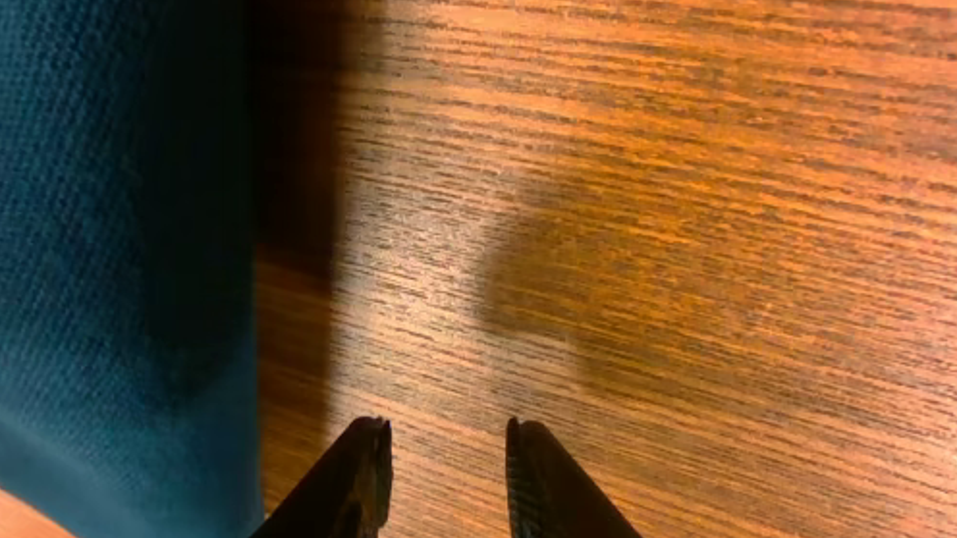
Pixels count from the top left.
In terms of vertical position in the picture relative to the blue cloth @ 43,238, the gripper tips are further down.
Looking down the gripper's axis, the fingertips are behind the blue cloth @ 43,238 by 8 millimetres.
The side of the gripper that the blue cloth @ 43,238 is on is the left.
